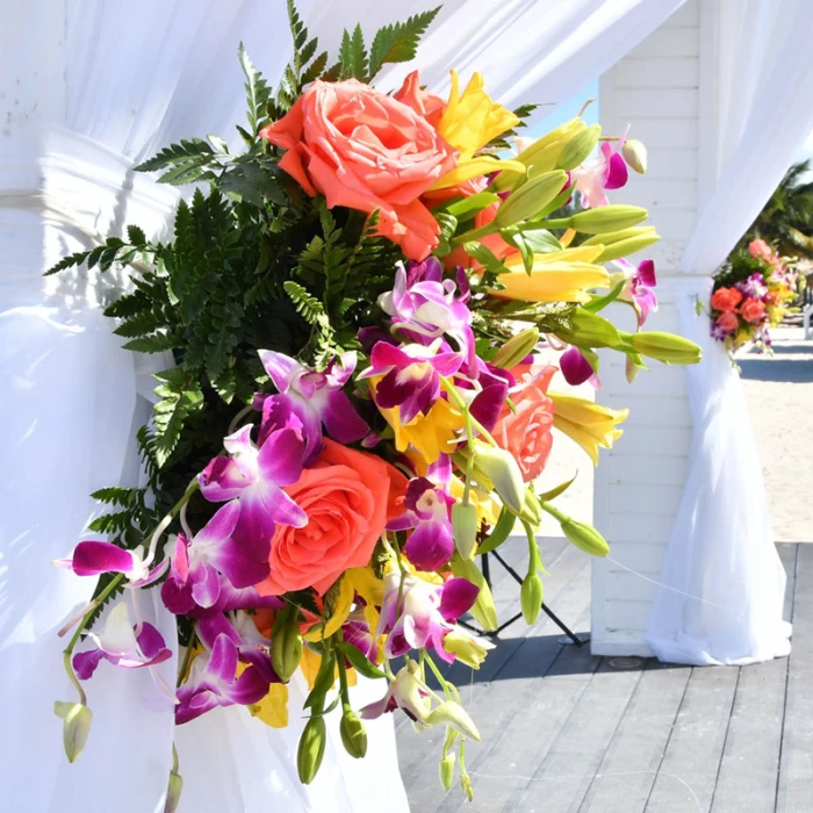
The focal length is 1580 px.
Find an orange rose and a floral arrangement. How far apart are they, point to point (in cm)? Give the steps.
Orange rose: at (365, 158), depth ~ 96.7 cm
Floral arrangement: at (354, 393), depth ~ 98.2 cm
Gap across the image ~ 14.4 cm
Depth gap = 98.2 - 96.7 = 1.5 cm
Distance = sqrt(gap across the image**2 + depth gap**2) = sqrt(14.4**2 + 1.5**2) = 14.5 cm
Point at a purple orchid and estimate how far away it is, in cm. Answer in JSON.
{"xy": [258, 486], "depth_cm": 93.2}
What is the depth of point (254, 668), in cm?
99.5
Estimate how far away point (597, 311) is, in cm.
102.9
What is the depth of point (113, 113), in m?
1.037
